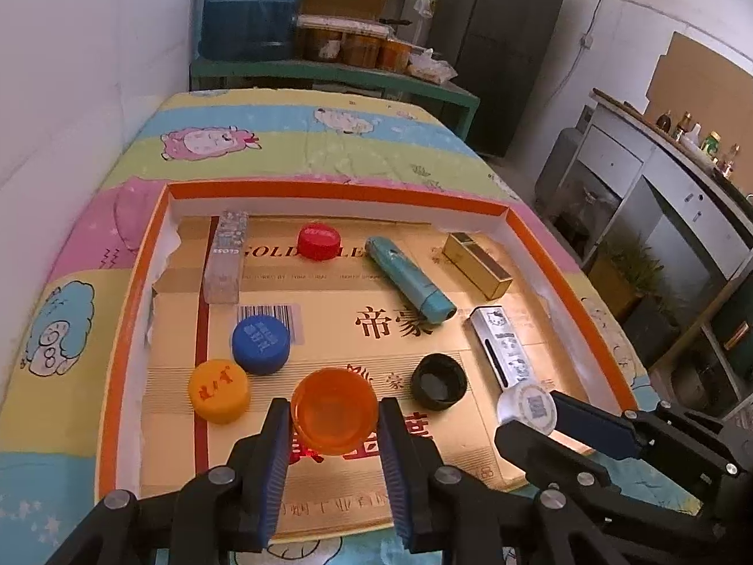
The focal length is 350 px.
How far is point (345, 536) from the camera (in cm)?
13.2
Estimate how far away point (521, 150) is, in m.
1.93
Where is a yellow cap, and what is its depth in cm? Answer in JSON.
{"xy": [217, 388], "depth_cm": 15.4}
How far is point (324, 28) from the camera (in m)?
0.71
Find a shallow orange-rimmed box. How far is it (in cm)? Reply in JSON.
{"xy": [599, 373], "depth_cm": 20.2}
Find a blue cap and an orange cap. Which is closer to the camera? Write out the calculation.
Blue cap: pixel (258, 339), depth: about 17.1 cm
Orange cap: pixel (335, 406), depth: about 12.5 cm
Compare the depths: 12.5 < 17.1
Closer to the camera: orange cap
